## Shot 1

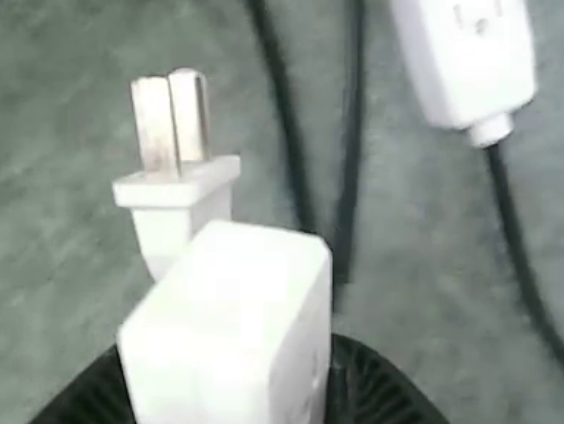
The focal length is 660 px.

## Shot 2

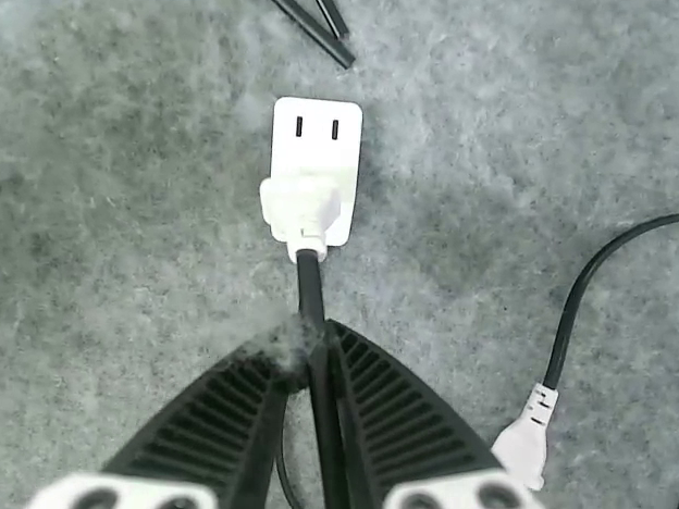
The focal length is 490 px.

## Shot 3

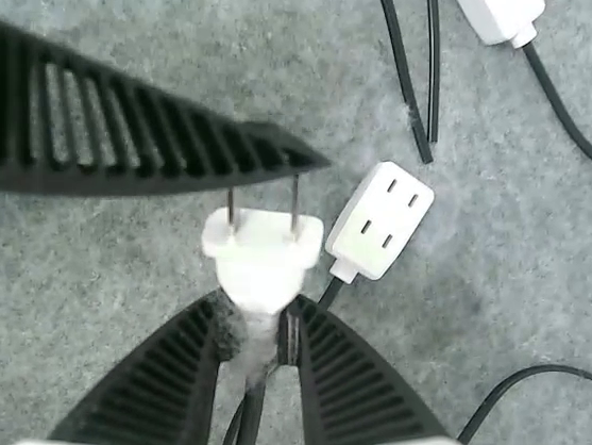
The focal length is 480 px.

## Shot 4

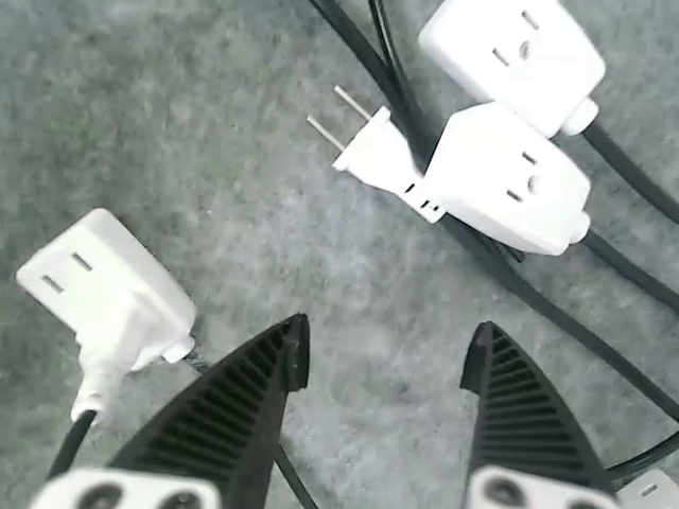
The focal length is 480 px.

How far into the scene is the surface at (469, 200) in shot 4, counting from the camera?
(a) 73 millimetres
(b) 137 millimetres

(b)

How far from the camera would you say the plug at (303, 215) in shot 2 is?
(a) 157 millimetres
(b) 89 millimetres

(a)

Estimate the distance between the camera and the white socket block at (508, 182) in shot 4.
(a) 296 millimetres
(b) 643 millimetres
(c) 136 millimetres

(c)

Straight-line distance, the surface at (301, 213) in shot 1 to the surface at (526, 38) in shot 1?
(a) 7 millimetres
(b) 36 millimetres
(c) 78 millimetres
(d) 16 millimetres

(c)

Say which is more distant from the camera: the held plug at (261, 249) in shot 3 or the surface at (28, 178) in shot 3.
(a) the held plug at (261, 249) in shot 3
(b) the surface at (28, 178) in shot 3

(a)

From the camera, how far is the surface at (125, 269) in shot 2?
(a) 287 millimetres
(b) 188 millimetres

(b)

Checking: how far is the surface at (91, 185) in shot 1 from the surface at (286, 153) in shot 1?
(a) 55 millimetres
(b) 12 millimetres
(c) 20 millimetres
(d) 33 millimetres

(a)

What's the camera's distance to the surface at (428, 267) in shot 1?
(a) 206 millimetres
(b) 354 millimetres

(a)

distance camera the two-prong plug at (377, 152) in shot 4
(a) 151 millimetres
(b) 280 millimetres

(a)

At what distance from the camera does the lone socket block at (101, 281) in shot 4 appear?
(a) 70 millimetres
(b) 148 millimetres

(b)

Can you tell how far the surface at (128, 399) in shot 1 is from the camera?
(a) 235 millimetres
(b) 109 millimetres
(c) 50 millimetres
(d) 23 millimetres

(b)

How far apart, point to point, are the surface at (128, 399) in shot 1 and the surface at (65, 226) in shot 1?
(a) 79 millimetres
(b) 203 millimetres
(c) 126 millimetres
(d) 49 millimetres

(a)

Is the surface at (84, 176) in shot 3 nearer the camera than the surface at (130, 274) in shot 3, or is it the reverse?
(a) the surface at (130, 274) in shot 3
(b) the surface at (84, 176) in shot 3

(b)

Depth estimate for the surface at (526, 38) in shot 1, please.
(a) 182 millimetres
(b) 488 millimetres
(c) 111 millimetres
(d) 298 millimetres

(a)

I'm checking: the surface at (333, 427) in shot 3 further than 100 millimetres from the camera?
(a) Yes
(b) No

(b)

